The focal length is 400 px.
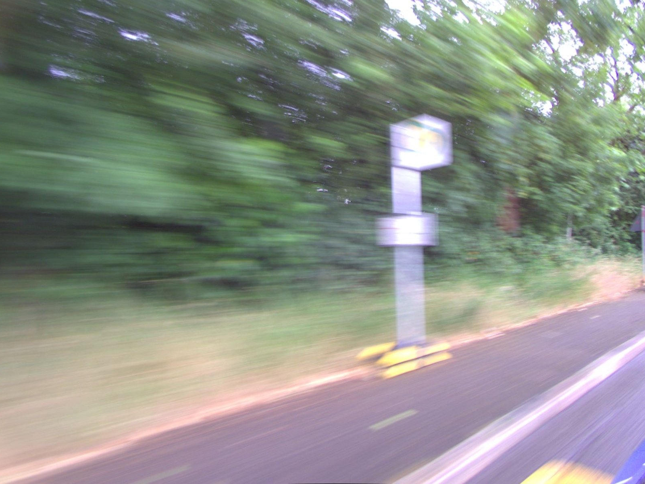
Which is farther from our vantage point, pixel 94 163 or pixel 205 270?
pixel 205 270

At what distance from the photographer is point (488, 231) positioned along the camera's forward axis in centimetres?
1077

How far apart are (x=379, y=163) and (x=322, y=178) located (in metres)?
1.99

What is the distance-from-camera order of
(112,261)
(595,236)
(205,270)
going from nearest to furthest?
1. (112,261)
2. (205,270)
3. (595,236)

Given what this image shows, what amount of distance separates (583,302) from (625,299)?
1.51 meters

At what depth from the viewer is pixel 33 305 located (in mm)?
4209

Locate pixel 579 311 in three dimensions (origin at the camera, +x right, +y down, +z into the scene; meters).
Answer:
(4.97, 1.29, 7.56)

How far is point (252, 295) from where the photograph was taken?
5465 millimetres

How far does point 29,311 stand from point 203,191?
6.85 feet

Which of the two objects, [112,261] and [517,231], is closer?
[112,261]

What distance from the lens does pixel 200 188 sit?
17.8 ft

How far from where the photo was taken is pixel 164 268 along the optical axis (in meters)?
5.43

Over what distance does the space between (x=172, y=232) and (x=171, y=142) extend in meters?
1.59

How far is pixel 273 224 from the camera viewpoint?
5593 millimetres

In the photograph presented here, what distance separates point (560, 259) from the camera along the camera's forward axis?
10.2 metres

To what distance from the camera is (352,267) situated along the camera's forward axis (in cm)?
670

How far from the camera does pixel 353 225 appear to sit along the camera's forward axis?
6.41m

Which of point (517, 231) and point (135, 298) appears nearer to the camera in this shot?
point (135, 298)

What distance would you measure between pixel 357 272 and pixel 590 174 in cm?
839

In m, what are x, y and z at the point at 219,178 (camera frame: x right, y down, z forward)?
(-1.32, -0.78, 5.18)

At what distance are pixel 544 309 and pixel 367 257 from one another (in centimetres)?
368

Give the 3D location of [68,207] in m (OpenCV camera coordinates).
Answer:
(-2.03, -0.26, 3.29)

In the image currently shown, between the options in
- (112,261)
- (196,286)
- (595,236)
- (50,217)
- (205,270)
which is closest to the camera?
(50,217)
